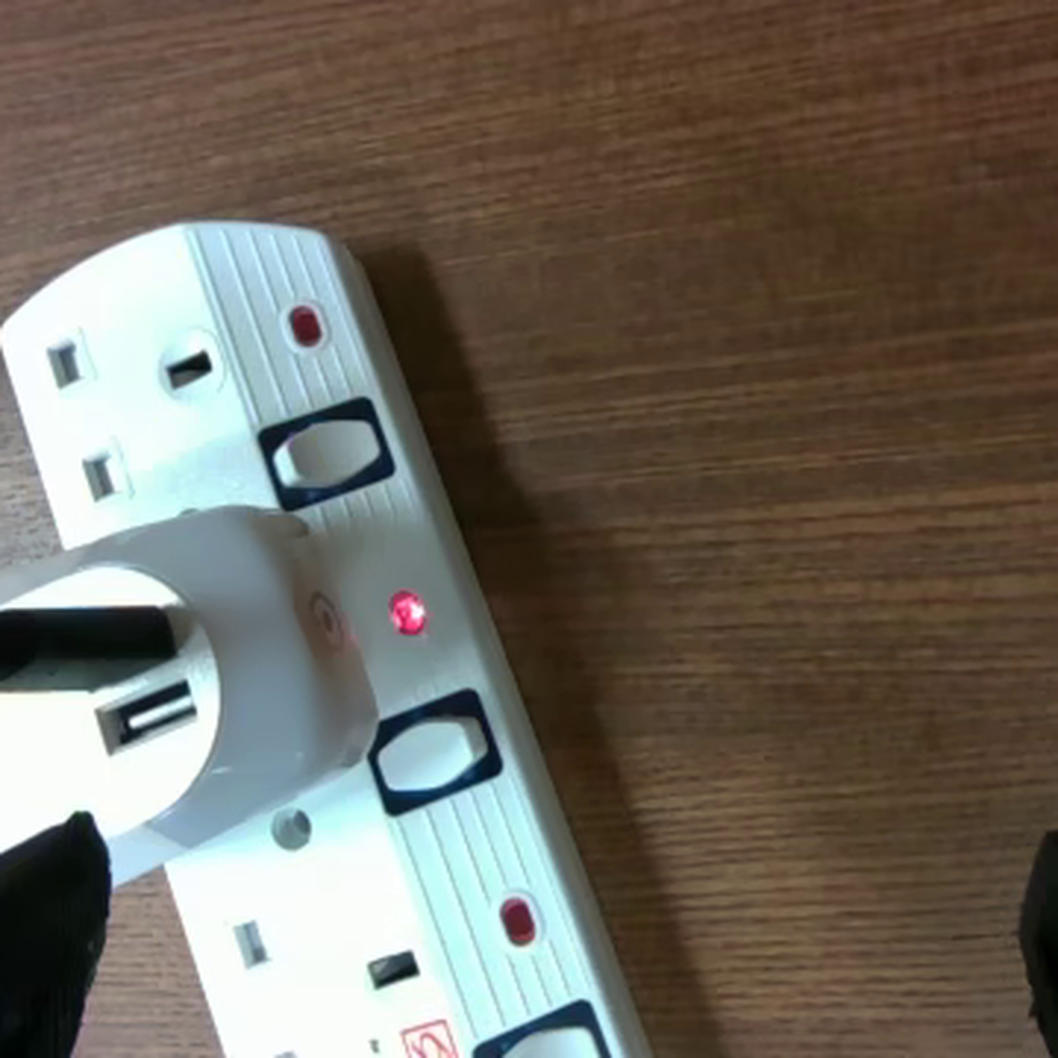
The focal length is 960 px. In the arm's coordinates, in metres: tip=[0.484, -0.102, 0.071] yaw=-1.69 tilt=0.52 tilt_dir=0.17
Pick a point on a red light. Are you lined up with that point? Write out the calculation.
Red light: pixel (407, 615)
Going straight down, the gripper lands at: (640, 746)
Gap right in the picture ≈ -0.038 m
Gap up in the picture ≈ 0.024 m
Picture right, in the arm's axes = (cos(yaw), sin(yaw)) = (cos(-1.69), sin(-1.69)) = (-0.119, -0.993)
Picture up, in the arm's axes = (-sin(yaw), cos(yaw)) = (0.993, -0.119)
Move = gap right × picture right + gap up × picture up = -0.038 × (-0.119, -0.993) + 0.024 × (0.993, -0.119) = (0.028, 0.035) m
New position = tip + move = (0.484, -0.102) + (0.028, 0.035) = (0.512, -0.067) m
Length of the move = √(0.028² + 0.035²) = 0.045 m
Lined up (within 0.02 m)? 0.045 ≥ 0.02, so no
